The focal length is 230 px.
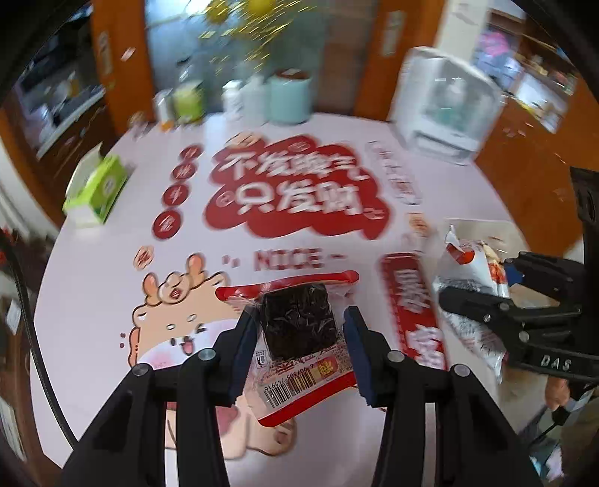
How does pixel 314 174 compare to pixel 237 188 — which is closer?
pixel 237 188

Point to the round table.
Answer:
(93,284)

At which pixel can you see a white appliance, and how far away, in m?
(445,109), 0.408 m

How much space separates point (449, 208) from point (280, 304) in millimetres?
467

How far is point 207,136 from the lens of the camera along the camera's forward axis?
46.2cm

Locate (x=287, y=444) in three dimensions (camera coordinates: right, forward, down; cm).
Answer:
(-1.1, 18.7, 20.7)

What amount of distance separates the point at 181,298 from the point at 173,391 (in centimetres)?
22.9

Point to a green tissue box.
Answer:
[99,191]

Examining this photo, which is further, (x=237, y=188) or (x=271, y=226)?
(x=237, y=188)

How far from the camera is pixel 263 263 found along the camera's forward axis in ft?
0.995

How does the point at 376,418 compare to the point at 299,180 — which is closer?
the point at 376,418

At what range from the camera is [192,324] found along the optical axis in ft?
0.816

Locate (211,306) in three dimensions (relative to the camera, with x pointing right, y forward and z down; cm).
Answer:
(-10.6, 26.4, 6.5)

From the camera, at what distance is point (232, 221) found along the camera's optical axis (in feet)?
1.099

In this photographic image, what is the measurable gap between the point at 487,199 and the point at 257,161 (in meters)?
0.611

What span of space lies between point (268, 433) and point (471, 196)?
0.647 metres

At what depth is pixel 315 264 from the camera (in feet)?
1.017

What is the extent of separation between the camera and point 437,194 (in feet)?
1.419

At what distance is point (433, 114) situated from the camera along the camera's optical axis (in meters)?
0.417

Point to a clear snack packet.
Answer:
(295, 330)

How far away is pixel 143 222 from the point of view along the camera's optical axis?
0.319 m

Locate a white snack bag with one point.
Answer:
[464,284]
